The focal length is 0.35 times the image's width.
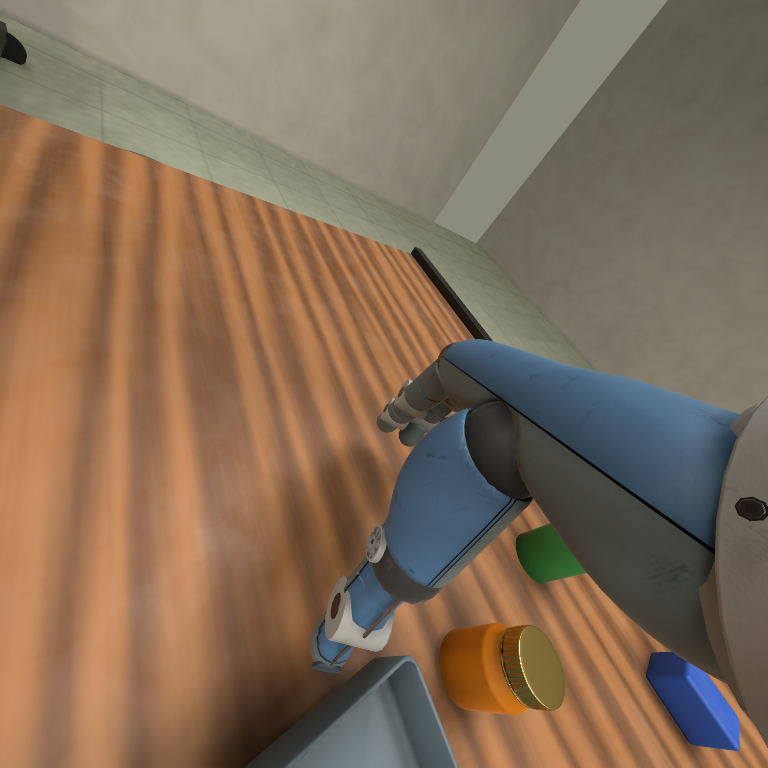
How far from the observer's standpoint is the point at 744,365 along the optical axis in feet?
12.497

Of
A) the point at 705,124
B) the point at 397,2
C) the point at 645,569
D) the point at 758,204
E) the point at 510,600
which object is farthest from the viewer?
the point at 705,124

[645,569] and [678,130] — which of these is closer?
[645,569]

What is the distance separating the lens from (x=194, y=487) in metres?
0.251

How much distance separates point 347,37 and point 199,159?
212.9 centimetres

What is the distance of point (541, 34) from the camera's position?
12.157 ft

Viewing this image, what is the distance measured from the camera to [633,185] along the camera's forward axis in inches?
179.08

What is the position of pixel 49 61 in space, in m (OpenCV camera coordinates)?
(-2.366, -2.282, 2.107)

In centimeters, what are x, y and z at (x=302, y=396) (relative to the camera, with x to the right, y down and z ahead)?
(-10.1, 1.6, 37.0)

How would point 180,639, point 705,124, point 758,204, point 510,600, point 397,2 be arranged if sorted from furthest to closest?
point 705,124
point 758,204
point 397,2
point 510,600
point 180,639

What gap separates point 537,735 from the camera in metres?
0.273

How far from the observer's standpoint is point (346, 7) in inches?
111.85

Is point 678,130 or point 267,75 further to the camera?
point 678,130

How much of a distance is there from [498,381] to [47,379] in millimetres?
345

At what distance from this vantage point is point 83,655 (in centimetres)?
17.2

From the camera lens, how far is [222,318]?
0.380 m

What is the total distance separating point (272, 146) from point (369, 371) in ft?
13.962

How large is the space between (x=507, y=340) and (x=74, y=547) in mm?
3876

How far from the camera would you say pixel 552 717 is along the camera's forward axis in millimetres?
290

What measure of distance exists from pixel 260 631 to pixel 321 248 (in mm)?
638

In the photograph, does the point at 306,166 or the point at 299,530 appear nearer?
the point at 299,530

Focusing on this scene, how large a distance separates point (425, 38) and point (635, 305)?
4.482 m

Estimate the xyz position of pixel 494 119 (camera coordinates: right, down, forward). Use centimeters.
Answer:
(160.1, -383.3, 431.5)
